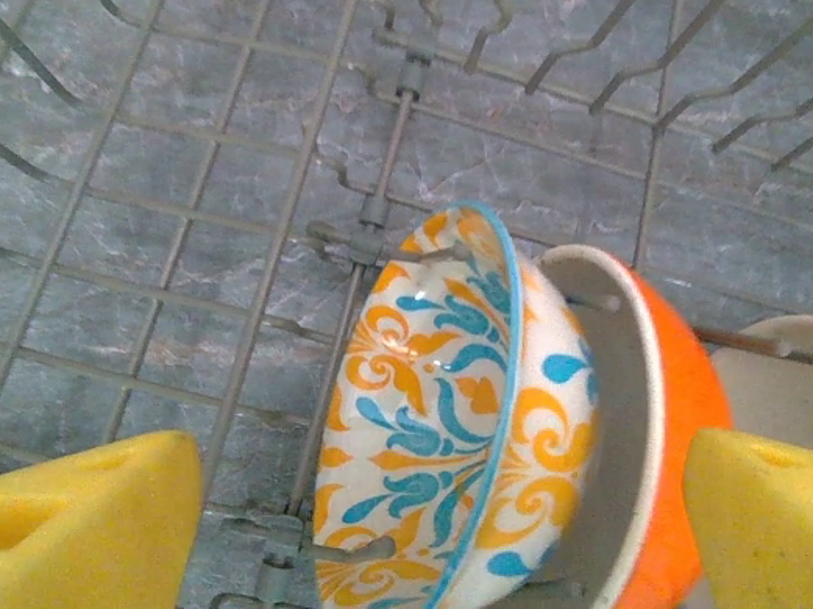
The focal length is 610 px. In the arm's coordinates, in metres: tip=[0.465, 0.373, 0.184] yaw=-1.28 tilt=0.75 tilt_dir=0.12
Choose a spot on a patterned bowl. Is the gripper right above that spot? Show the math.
Patterned bowl: at (459, 433)
Going straight down, the gripper lands at: (385, 428)
Gap right in the image ~ 0.027 m
Gap up in the image ~ -0.002 m
Image right, in the arm's axes = (cos(yaw), sin(yaw)) = (cos(-1.28), sin(-1.28)) = (0.287, -0.958)
Image up, in the arm's axes = (-sin(yaw), cos(yaw)) = (0.958, 0.287)
Move = gap right * image right + gap up * image up = 0.027 * (0.287, -0.958) + (-0.002) * (0.958, 0.287) = (0.006, -0.026) m
New position = tip + move = (0.465, 0.373) + (0.006, -0.026) = (0.471, 0.347) m
Distance to move = sqrt(0.006**2 + (-0.026)**2) = 0.027 m
Lined up (within 0.02 m)? 0.027 >= 0.02, so no
